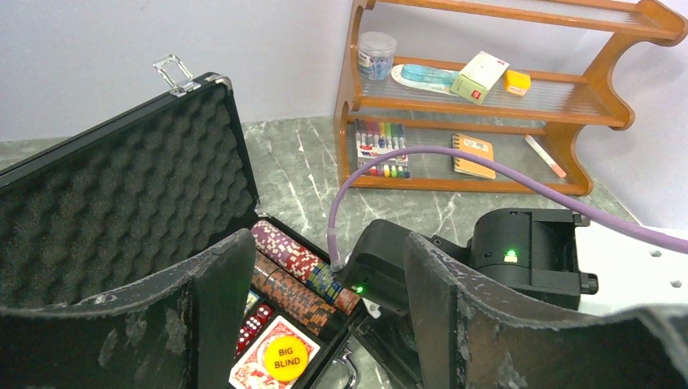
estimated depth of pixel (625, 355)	0.038 m
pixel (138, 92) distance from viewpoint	0.585 m
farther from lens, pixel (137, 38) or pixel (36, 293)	Pixel (137, 38)
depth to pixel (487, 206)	0.639 m
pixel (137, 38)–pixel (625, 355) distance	0.646 m
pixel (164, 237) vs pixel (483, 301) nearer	Pixel (483, 301)
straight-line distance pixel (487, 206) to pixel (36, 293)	0.635 m
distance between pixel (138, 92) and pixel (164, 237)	0.319 m
